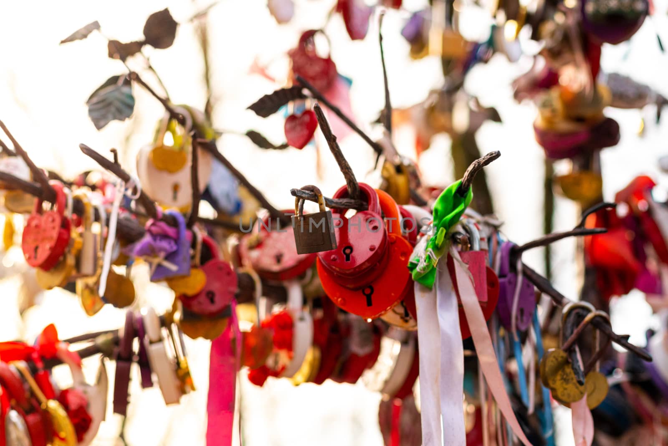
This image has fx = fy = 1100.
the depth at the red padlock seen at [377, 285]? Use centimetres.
That's 89.0 cm.
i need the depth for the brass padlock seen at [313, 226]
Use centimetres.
The depth is 79.8 cm.
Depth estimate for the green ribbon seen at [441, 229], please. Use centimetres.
The camera is 86.7 cm from the green ribbon seen at [441, 229].
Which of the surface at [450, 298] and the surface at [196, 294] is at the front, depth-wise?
That's the surface at [450, 298].
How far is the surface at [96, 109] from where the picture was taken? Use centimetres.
98.9 cm from the camera.
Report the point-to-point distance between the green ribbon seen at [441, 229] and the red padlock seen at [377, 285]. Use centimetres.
roughly 7.1 cm
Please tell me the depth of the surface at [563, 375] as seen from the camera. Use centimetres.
Roughly 97.0 cm from the viewpoint.
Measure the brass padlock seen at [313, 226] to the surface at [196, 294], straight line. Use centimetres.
Best guess: 30.0 cm.
